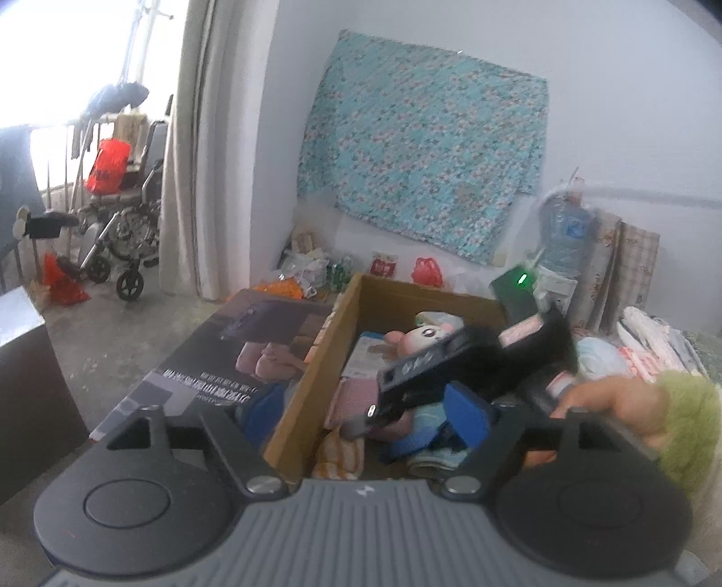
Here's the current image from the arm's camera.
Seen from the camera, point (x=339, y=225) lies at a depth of 2101 mm.
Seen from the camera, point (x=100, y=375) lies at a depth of 970 mm.
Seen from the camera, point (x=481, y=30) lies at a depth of 1514 mm.
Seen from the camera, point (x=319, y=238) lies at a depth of 2119 mm.
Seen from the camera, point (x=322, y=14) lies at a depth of 1539 mm.
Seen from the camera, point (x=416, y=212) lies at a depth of 1948 mm.
